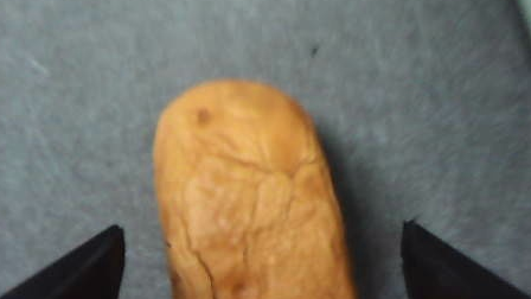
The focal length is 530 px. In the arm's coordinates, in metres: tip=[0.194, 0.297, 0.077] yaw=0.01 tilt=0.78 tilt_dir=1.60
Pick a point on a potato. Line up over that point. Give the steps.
Potato: at (255, 240)
Spot straight below the gripper: (266, 245)
Gap right in the picture ≈ -0.003 m
Gap up in the picture ≈ 0.002 m
Picture right, in the arm's axes = (cos(yaw), sin(yaw)) = (cos(0.01), sin(0.01)) = (1.000, 0.010)
Picture up, in the arm's axes = (-sin(yaw), cos(yaw)) = (-0.010, 1.000)
Move = gap right × picture right + gap up × picture up = -0.003 × (1.000, 0.010) + 0.002 × (-0.010, 1.000) = (-0.003, 0.002) m
Target = tip + move = (0.194, 0.297) + (-0.003, 0.002) = (0.191, 0.299) m
Length of the move = √((-0.003)² + 0.002²) = 0.004 m
Already lined up (within 0.02 m)? 0.004 < 0.02, so yes
